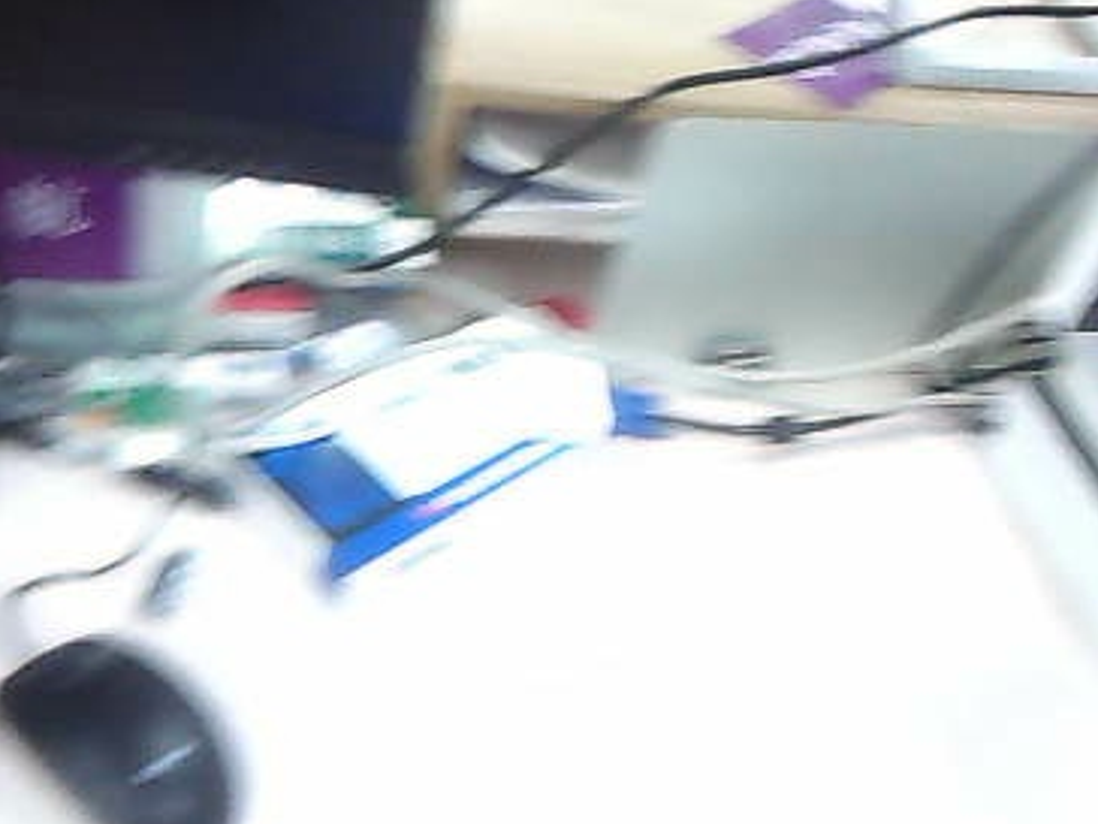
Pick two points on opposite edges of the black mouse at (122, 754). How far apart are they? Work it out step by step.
Physical span ≈ 5.0 cm
Edges: (79, 795), (184, 696)
Span in the image = √((184 - 79)² + (795 - 696)²) = 144 px
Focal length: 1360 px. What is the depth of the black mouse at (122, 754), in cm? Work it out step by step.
Depth = focal length × physical span / span in the image = 1360 × 5.0 / 144 = 47.2 cm
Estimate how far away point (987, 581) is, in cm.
71.1
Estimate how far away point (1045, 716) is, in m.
0.654
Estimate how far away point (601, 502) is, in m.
0.689
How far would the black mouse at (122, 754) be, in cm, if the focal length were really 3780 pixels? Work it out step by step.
Depth = focal length × physical span / span in the image = 3780 × 5.0 / 144 = 131.2 cm
